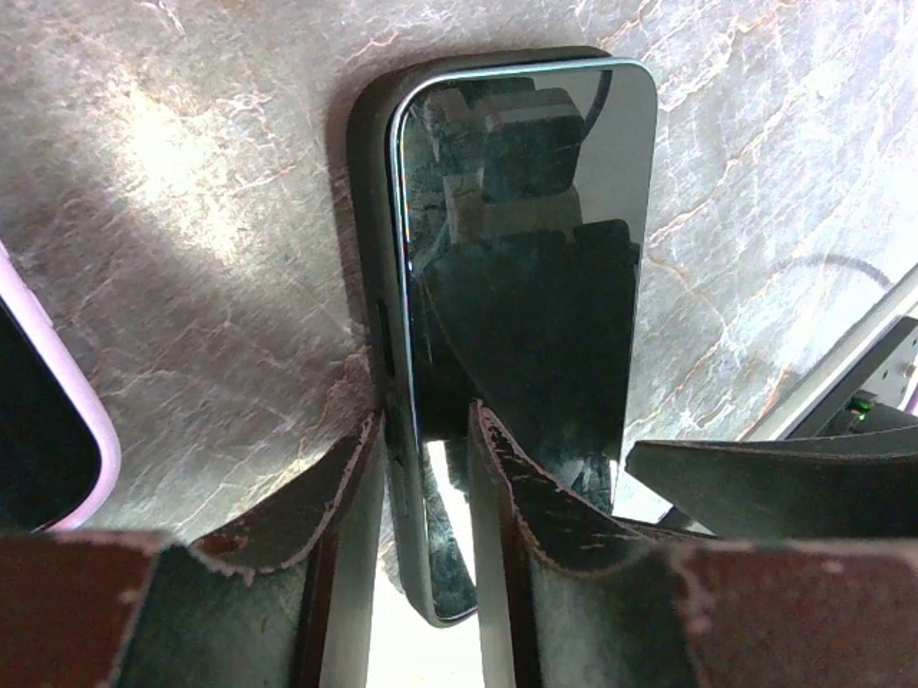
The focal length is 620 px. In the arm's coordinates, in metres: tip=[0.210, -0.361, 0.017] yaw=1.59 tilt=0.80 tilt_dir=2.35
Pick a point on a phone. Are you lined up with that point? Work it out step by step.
Phone: pixel (518, 258)
Spot straight below the gripper: (425, 422)
Offset right in the image: about 0.024 m
Offset up in the image: about 0.038 m
Image right, in the arm's axes = (cos(yaw), sin(yaw)) = (cos(1.59), sin(1.59)) = (-0.019, 1.000)
Image up, in the arm's axes = (-sin(yaw), cos(yaw)) = (-1.000, -0.019)
Move = offset right * image right + offset up * image up = 0.024 * (-0.019, 1.000) + 0.038 * (-1.000, -0.019) = (-0.038, 0.023) m
New position = tip + move = (0.210, -0.361) + (-0.038, 0.023) = (0.172, -0.338) m
Distance to move = sqrt((-0.038)^2 + 0.023^2) = 0.044 m
Lined up (within 0.02 m)? 0.044 >= 0.02, so no
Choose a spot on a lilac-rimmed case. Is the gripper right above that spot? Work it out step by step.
Lilac-rimmed case: pixel (88, 430)
Spot straight below the gripper: (425, 422)
Offset right in the image: about -0.071 m
Offset up in the image: about 0.022 m
Image right, in the arm's axes = (cos(yaw), sin(yaw)) = (cos(1.59), sin(1.59)) = (-0.019, 1.000)
Image up, in the arm's axes = (-sin(yaw), cos(yaw)) = (-1.000, -0.019)
Move = offset right * image right + offset up * image up = -0.071 * (-0.019, 1.000) + 0.022 * (-1.000, -0.019) = (-0.021, -0.071) m
New position = tip + move = (0.210, -0.361) + (-0.021, -0.071) = (0.189, -0.432) m
Distance to move = sqrt((-0.021)^2 + (-0.071)^2) = 0.074 m
Lined up (within 0.02 m)? 0.074 >= 0.02, so no
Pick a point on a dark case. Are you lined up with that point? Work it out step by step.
Dark case: pixel (367, 287)
Spot straight below the gripper: (425, 422)
Offset right in the image: about -0.011 m
Offset up in the image: about 0.034 m
Image right, in the arm's axes = (cos(yaw), sin(yaw)) = (cos(1.59), sin(1.59)) = (-0.019, 1.000)
Image up, in the arm's axes = (-sin(yaw), cos(yaw)) = (-1.000, -0.019)
Move = offset right * image right + offset up * image up = -0.011 * (-0.019, 1.000) + 0.034 * (-1.000, -0.019) = (-0.034, -0.012) m
New position = tip + move = (0.210, -0.361) + (-0.034, -0.012) = (0.176, -0.373) m
Distance to move = sqrt((-0.034)^2 + (-0.012)^2) = 0.036 m
Lined up (within 0.02 m)? 0.036 >= 0.02, so no
